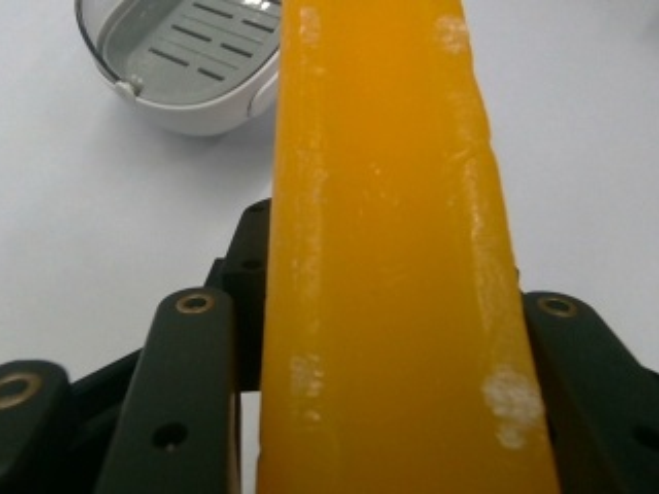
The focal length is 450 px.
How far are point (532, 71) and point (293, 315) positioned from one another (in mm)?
252

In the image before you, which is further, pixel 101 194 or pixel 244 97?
pixel 101 194

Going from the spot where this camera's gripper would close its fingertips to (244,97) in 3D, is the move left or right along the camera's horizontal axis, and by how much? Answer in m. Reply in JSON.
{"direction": "left", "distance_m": 0.040}

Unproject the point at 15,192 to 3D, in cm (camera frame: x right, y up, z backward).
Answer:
(-15.0, 2.6, -21.0)

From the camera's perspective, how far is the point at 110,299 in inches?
7.88

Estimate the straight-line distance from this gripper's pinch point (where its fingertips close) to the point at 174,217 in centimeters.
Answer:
13.1

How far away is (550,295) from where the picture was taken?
0.269 ft

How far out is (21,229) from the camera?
0.673 feet

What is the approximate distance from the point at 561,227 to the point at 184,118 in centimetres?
19.2

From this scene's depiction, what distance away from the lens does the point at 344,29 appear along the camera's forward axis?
0.093m

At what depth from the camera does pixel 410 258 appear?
73 millimetres

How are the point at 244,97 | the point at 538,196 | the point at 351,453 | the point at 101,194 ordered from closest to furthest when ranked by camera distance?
the point at 351,453, the point at 244,97, the point at 101,194, the point at 538,196

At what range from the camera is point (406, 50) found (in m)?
0.091

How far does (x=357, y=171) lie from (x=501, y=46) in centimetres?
22.9

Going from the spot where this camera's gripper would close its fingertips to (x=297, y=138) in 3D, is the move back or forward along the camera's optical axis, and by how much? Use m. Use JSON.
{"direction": "back", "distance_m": 0.026}

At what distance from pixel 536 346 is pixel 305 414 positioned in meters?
0.039

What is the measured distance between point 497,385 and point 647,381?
20 mm

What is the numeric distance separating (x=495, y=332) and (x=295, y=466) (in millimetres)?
35

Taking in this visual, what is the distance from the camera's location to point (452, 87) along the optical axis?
0.087 meters

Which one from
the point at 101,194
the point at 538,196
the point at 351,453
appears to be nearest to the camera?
the point at 351,453

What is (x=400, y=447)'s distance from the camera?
6.1cm

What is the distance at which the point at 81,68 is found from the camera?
0.760 feet

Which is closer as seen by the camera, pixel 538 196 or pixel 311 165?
pixel 311 165

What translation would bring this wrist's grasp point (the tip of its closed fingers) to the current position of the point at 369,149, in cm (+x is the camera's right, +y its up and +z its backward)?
(0.4, 1.3, 2.7)

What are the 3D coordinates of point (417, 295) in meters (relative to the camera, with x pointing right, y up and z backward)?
(0.014, -0.008, -0.071)

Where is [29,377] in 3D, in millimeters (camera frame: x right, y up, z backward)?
(-42, -18, -62)

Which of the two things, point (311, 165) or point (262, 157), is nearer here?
point (311, 165)
